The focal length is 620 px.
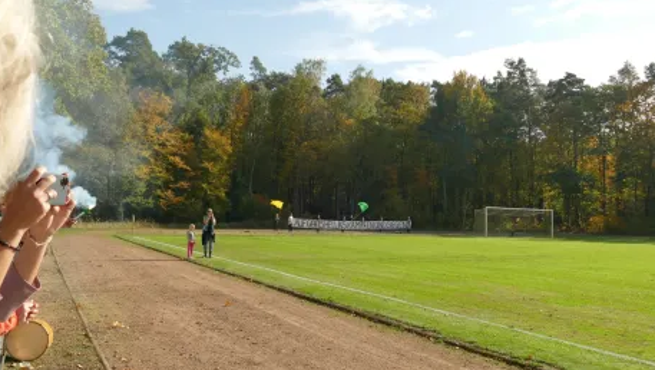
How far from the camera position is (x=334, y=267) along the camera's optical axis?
821 inches

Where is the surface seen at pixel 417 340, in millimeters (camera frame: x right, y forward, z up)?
(1359, 9332, -2339)

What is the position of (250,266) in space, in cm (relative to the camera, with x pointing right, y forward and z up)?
(-256, 2066, -269)

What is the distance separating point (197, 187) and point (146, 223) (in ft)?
39.4

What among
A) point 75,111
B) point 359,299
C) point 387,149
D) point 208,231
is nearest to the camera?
point 359,299

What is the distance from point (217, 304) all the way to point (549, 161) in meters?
67.0

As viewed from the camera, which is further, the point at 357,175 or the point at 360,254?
the point at 357,175

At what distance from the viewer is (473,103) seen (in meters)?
74.7

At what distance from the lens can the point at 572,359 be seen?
319 inches

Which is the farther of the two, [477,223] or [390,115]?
[390,115]

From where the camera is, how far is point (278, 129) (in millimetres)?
78816

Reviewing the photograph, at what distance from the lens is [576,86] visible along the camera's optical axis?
252ft

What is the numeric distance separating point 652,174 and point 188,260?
60351 mm

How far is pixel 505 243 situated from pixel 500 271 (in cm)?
2163

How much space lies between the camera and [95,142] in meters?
48.1

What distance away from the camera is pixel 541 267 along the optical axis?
71.8ft

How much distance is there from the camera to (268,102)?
79.9m

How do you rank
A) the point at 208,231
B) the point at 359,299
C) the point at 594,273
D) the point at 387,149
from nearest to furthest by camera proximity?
the point at 359,299 < the point at 594,273 < the point at 208,231 < the point at 387,149

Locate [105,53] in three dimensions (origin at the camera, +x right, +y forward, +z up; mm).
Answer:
(-8960, 25356, 5287)

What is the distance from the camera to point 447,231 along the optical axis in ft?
219

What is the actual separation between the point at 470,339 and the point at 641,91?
6756 cm

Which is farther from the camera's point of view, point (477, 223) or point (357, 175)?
point (357, 175)

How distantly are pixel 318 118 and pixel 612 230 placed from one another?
36.2 m
